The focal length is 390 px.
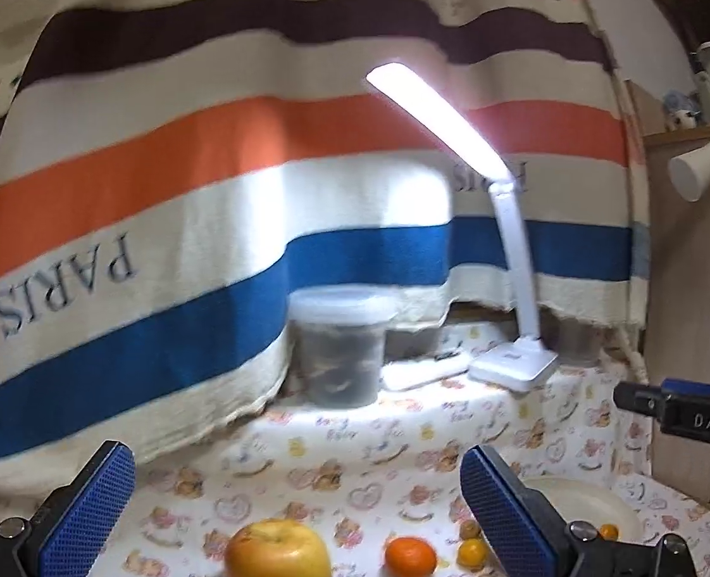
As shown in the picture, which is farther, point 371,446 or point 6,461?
point 371,446

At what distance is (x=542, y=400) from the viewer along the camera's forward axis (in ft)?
1.39

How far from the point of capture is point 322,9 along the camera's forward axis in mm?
343

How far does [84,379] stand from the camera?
0.24 m

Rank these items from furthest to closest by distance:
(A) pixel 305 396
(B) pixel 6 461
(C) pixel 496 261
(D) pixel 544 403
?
(C) pixel 496 261
(D) pixel 544 403
(A) pixel 305 396
(B) pixel 6 461

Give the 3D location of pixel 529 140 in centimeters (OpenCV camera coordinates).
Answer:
(20.7, -17.5, 40.0)

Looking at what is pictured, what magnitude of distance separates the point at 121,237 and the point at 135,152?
68 mm

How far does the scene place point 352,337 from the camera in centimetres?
34.9

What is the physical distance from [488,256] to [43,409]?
1.681 ft

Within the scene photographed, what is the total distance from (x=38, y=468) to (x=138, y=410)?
4.13 inches

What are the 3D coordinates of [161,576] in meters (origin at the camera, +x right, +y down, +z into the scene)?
(-0.174, 0.270, 0.258)

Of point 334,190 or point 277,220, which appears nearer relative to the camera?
point 277,220

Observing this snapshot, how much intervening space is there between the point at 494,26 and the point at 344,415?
1.619 feet

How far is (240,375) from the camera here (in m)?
0.29

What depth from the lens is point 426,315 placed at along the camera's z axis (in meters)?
0.41

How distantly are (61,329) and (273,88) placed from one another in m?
0.27

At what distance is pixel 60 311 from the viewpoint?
0.23 meters

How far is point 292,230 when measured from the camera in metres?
0.39

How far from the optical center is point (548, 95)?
1.231 ft

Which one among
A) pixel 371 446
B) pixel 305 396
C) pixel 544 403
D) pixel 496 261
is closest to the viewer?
pixel 371 446

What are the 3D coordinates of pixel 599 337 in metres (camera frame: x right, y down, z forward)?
(0.350, 0.056, 0.469)

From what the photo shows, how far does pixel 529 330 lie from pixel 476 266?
0.362 feet

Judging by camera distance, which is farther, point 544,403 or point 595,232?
point 544,403
